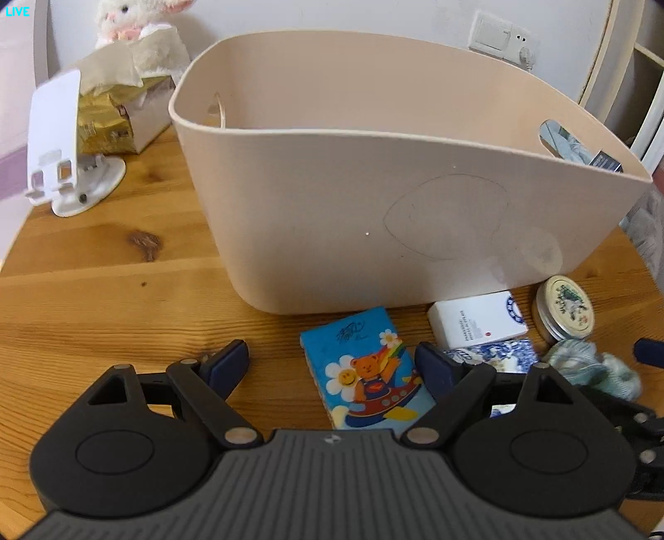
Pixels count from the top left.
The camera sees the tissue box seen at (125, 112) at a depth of 235mm.
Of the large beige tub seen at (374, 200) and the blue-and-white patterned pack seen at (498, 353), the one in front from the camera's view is the large beige tub.
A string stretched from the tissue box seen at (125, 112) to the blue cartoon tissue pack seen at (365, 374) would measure 327mm.
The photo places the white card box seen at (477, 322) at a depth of 166mm.
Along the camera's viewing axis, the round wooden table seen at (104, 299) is 171mm out.
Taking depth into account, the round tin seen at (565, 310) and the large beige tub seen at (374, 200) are 169mm apart.
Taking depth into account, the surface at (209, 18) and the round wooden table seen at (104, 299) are 471mm apart.
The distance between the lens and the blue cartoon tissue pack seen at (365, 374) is 137mm.
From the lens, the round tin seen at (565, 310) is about 168mm away.
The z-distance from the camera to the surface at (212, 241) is 208mm.
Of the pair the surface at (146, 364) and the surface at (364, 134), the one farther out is the surface at (146, 364).
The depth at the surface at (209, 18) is 350mm.
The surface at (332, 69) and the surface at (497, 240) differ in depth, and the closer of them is the surface at (497, 240).
